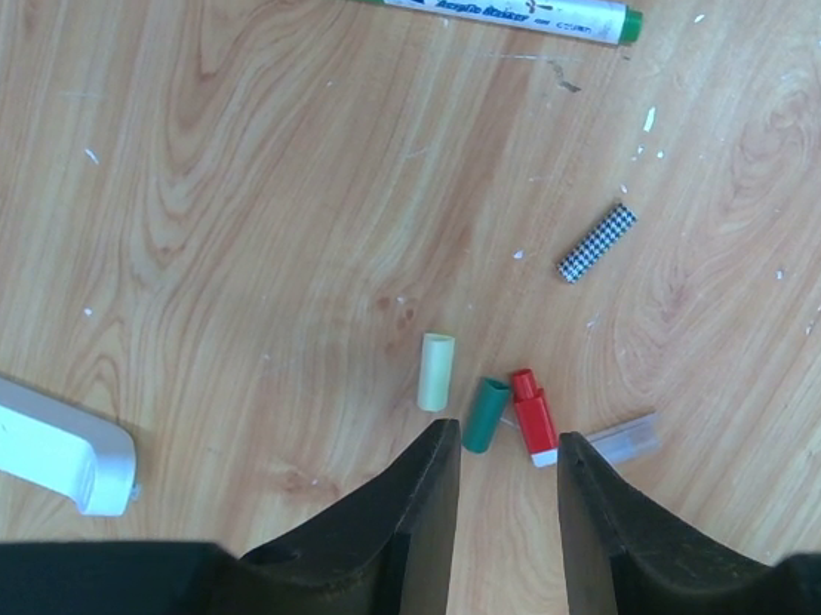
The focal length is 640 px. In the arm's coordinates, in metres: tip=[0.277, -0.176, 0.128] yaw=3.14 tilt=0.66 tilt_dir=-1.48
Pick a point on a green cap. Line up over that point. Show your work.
Green cap: at (494, 391)
Where the gripper would land: (528, 341)
Error right in the image ≈ -0.013 m
Error up in the image ≈ -0.020 m
Image right, in the arm's axes = (cos(yaw), sin(yaw)) = (cos(3.14), sin(3.14)) = (-1.000, 0.002)
Image up, in the arm's axes = (-sin(yaw), cos(yaw)) = (-0.002, -1.000)
Move = error right × image right + error up × image up = -0.013 × (-1.000, 0.002) + (-0.020) × (-0.002, -1.000) = (0.013, 0.020) m
New position = tip + move = (0.277, -0.176) + (0.013, 0.020) = (0.290, -0.156) m
Length of the move = √(0.013² + 0.020²) = 0.024 m
Lined up to begin with (within 0.02 m)? 0.024 ≥ 0.02, so no
